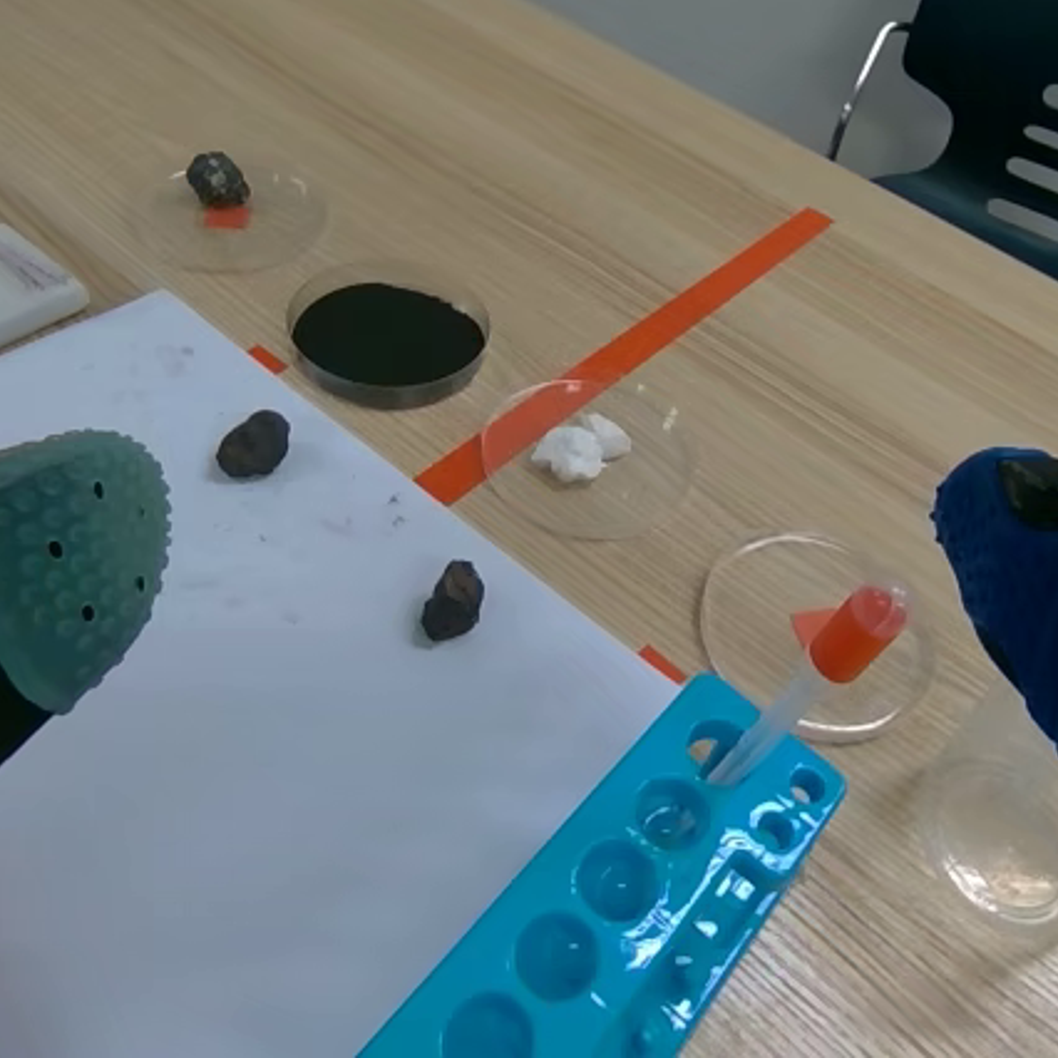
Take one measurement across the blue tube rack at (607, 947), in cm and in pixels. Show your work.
Actual size: about 5.4 cm
Edge pixels: (534, 856), (703, 1007)
Size in the image = sqrt((703 - 534)^2 + (1007 - 856)^2) = 227 px
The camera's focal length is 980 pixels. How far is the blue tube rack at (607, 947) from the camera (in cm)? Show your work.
Depth = focal length * actual size / size in the image = 980 * 5.4 / 227 = 23.3 cm
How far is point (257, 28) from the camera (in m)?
0.621
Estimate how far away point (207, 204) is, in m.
0.486
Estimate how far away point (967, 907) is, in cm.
32.2
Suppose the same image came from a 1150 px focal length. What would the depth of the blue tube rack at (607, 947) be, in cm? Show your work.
Depth = focal length * actual size / size in the image = 1150 * 5.4 / 227 = 27.4 cm
